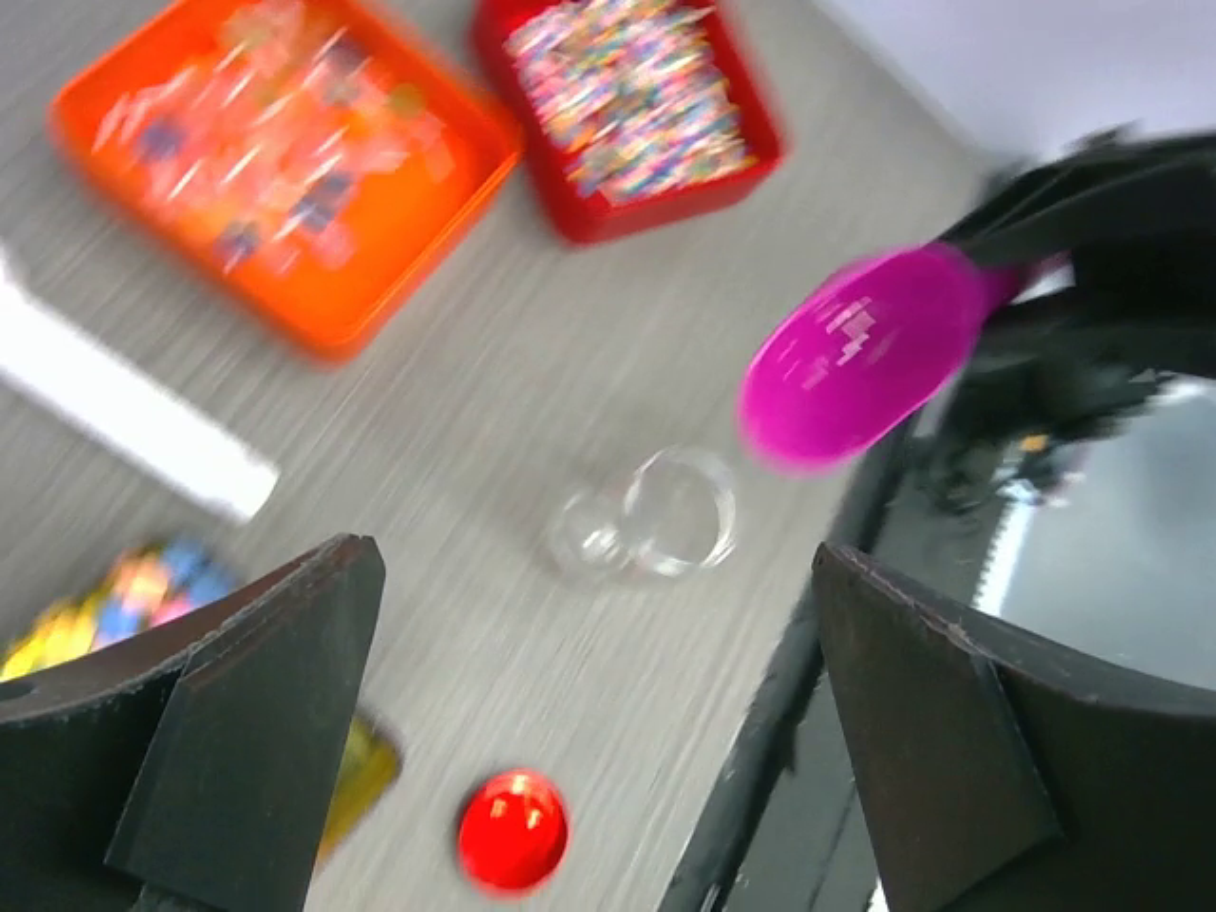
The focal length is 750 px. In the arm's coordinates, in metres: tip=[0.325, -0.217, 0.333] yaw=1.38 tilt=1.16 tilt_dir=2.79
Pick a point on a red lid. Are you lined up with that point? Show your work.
Red lid: pixel (513, 827)
Spot straight below the gripper: (406, 616)
Offset right in the picture ≈ 0.068 m
Offset up in the picture ≈ -0.119 m
Picture right, in the arm's axes = (cos(yaw), sin(yaw)) = (cos(1.38), sin(1.38)) = (0.190, 0.982)
Picture up, in the arm's axes = (-sin(yaw), cos(yaw)) = (-0.982, 0.190)
Move = offset right * picture right + offset up * picture up = 0.068 * (0.190, 0.982) + (-0.119) * (-0.982, 0.190) = (0.130, 0.044) m
Target = tip + move = (0.325, -0.217) + (0.130, 0.044) = (0.455, -0.173) m
Distance to move = sqrt(0.130^2 + 0.044^2) = 0.137 m
Lined up (within 0.02 m)? 0.137 >= 0.02, so no
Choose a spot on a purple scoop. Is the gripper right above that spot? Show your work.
Purple scoop: pixel (888, 327)
Spot straight below the gripper: (406, 616)
Offset right in the picture ≈ 0.142 m
Offset up in the picture ≈ 0.100 m
Picture right, in the arm's axes = (cos(yaw), sin(yaw)) = (cos(1.38), sin(1.38)) = (0.190, 0.982)
Picture up, in the arm's axes = (-sin(yaw), cos(yaw)) = (-0.982, 0.190)
Move = offset right * picture right + offset up * picture up = 0.142 * (0.190, 0.982) + 0.100 * (-0.982, 0.190) = (-0.071, 0.158) m
Target = tip + move = (0.325, -0.217) + (-0.071, 0.158) = (0.254, -0.059) m
Distance to move = sqrt((-0.071)^2 + 0.158^2) = 0.173 m
Lined up (within 0.02 m)? 0.173 >= 0.02, so no
